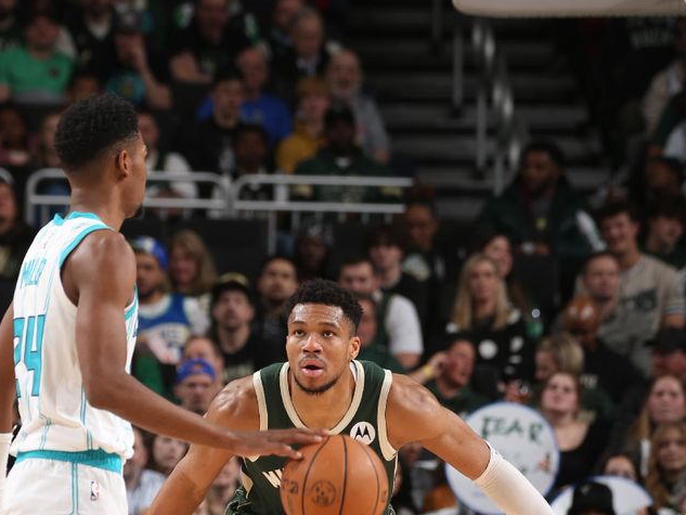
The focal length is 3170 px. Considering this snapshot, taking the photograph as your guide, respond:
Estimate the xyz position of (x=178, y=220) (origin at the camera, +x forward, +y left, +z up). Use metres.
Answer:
(20.05, 1.04, 0.23)

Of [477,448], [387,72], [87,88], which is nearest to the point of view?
[477,448]

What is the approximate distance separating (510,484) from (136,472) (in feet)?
20.4

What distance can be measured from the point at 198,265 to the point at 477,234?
6.21 ft

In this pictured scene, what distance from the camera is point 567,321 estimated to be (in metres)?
19.1

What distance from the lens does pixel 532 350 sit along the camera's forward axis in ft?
61.5

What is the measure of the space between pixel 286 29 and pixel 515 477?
515 inches

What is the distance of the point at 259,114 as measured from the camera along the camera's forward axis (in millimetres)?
22315

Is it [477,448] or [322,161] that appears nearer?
[477,448]

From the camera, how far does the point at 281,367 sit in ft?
37.0

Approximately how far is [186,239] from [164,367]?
150cm

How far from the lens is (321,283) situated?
432 inches

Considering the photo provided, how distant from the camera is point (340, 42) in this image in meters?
24.7

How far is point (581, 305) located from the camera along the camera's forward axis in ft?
62.5

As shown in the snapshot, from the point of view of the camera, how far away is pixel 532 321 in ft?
62.8

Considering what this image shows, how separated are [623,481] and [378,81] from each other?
34.1 feet

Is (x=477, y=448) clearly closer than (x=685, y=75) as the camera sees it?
Yes

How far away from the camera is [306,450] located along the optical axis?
32.6ft

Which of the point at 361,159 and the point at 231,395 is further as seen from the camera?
the point at 361,159

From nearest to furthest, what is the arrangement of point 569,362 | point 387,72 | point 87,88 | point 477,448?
point 477,448
point 569,362
point 87,88
point 387,72

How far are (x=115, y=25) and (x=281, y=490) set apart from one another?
12.7m

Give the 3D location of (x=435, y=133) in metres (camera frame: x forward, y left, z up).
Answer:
(25.78, -0.75, 1.00)

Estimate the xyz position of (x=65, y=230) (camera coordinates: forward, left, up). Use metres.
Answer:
(8.64, 0.76, 0.07)
